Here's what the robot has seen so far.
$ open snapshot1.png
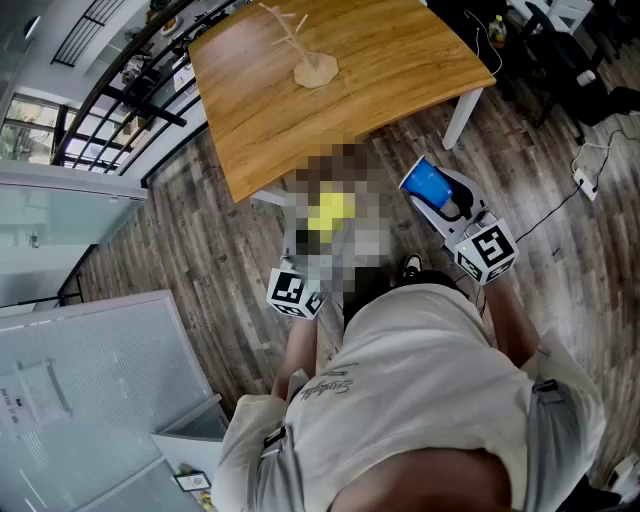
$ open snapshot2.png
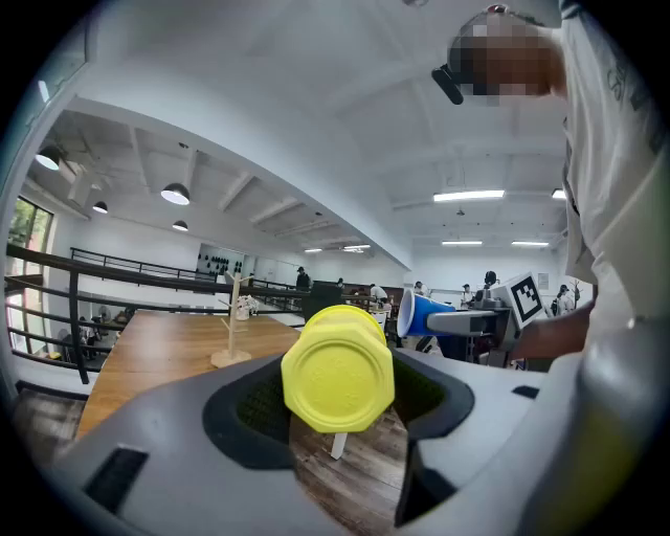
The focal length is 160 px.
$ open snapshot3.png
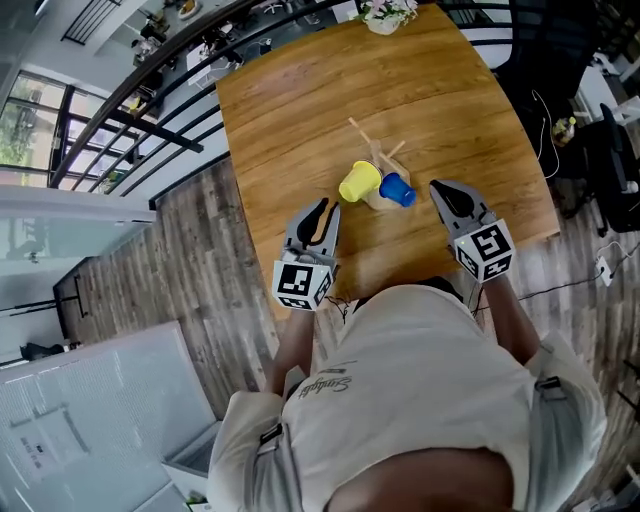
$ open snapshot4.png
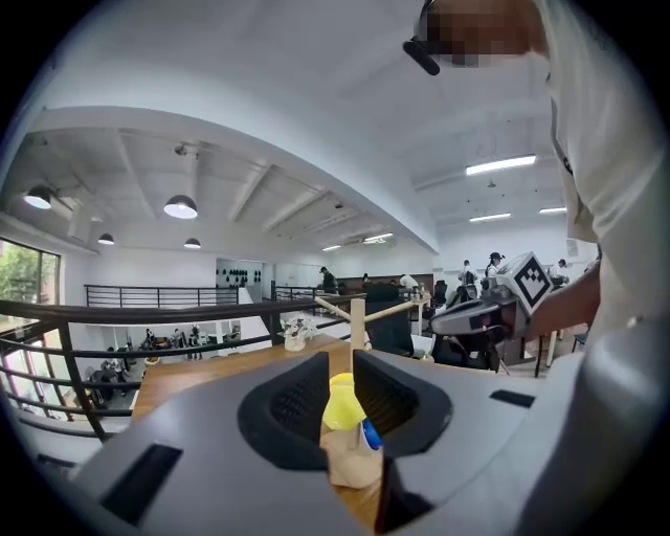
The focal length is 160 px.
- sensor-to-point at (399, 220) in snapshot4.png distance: 8.4 ft
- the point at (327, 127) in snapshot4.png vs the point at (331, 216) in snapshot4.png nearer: the point at (327, 127) in snapshot4.png
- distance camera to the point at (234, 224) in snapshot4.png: 18.7 ft
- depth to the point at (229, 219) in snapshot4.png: 18.1 ft
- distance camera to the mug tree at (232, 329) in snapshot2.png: 1.6 ft
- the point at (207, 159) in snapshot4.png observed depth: 8.1 ft
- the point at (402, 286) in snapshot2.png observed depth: 19.1 ft
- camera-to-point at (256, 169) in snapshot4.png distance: 10.1 ft
